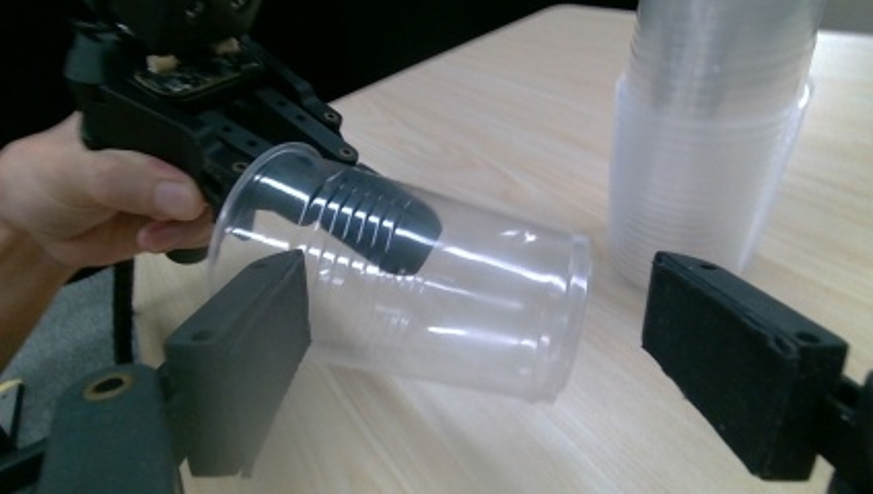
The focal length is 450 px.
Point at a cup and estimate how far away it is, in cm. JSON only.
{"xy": [447, 283], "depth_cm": 12.3}
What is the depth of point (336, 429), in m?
0.20
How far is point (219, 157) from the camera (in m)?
0.14
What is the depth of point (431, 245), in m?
0.12
